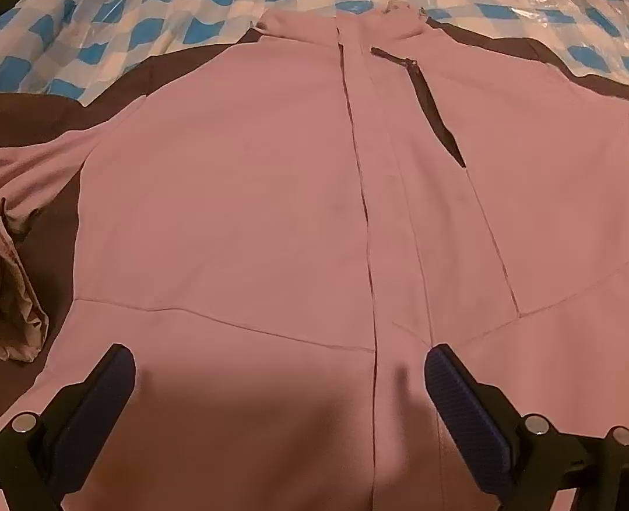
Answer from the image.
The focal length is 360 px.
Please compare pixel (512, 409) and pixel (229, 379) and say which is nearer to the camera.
Depth-wise, of pixel (512, 409) and pixel (229, 379), the nearer is pixel (512, 409).
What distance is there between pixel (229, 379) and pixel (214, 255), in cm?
Pixel (214, 255) lies at a distance from pixel (229, 379) of about 6.9cm.
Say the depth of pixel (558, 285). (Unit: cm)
Relative to the camera, pixel (558, 285) sits at a depth of 15.4cm.
